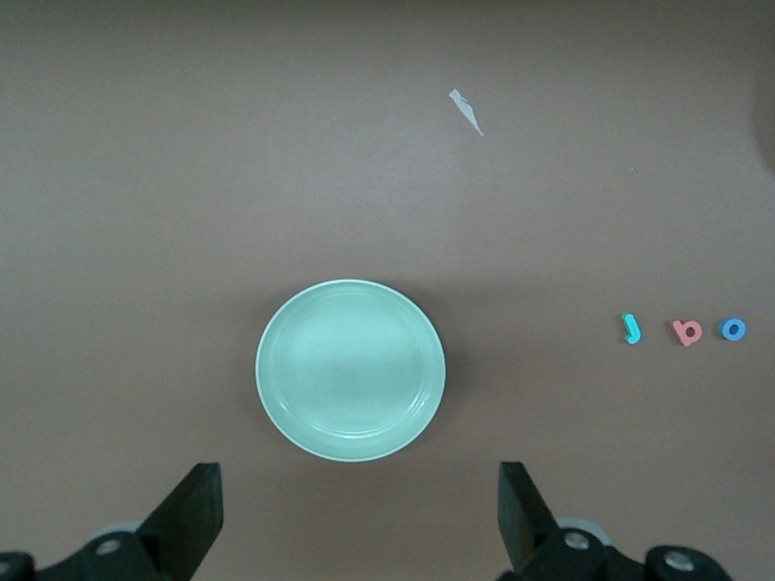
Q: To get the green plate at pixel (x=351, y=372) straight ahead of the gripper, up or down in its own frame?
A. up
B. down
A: B
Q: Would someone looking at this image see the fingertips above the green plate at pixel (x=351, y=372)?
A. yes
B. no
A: B
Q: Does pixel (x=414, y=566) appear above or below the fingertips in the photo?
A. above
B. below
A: B
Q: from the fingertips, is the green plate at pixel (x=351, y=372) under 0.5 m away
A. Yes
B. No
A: A
